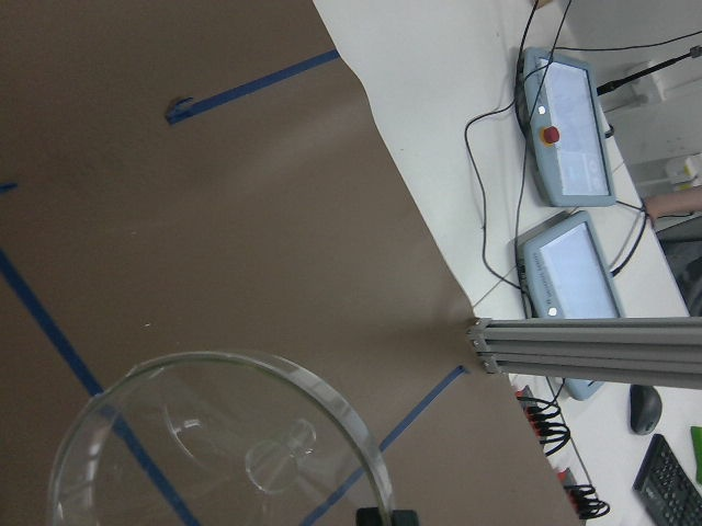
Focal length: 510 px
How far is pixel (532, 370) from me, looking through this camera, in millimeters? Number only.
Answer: 588
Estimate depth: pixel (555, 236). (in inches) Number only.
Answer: 35.0
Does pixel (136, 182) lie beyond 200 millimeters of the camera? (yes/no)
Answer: yes
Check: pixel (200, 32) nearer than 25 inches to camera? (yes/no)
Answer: yes
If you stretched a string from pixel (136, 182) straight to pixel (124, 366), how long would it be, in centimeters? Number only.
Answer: 15.6
